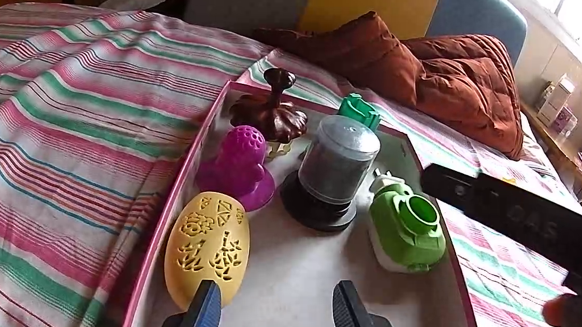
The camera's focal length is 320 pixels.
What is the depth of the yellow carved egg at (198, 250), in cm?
16.2
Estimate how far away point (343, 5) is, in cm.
81.6
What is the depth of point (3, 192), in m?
0.166
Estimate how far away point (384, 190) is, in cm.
22.5
